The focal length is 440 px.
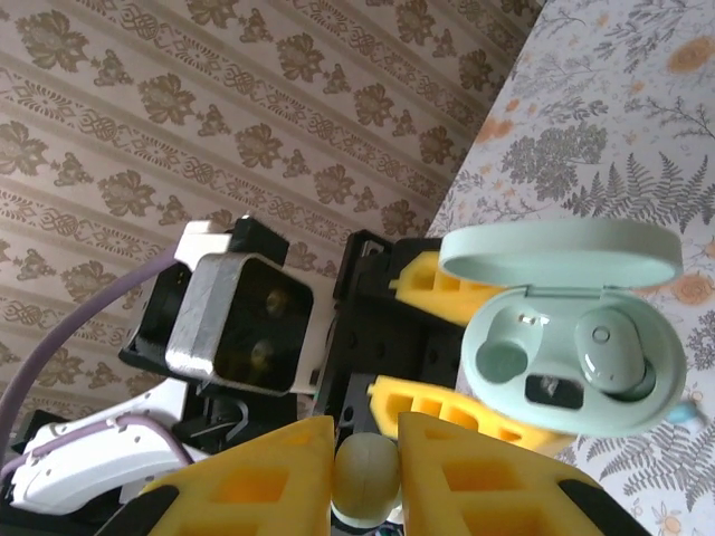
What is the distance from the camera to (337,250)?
75.9 cm

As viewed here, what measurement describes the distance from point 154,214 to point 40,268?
166 millimetres

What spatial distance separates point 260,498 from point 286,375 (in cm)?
8.5

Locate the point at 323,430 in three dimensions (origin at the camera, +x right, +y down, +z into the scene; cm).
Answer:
(-0.7, 3.1, 8.2)

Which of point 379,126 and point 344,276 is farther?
point 379,126

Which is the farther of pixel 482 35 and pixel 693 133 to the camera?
pixel 482 35

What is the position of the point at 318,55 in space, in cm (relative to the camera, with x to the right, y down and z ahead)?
(-6.2, -31.5, 64.4)

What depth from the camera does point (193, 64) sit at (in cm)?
58.6

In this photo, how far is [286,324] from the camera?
0.508ft

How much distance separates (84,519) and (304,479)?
41.4 centimetres

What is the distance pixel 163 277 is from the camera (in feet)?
0.710

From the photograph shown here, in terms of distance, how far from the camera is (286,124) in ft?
2.158

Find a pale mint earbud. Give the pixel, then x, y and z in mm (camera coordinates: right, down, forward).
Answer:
(368, 481), at (1, 41, 83)

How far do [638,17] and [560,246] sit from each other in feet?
1.946

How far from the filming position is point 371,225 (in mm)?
768

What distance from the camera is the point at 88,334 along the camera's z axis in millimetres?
646

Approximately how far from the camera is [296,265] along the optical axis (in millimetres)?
738

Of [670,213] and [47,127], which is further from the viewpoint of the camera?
[47,127]
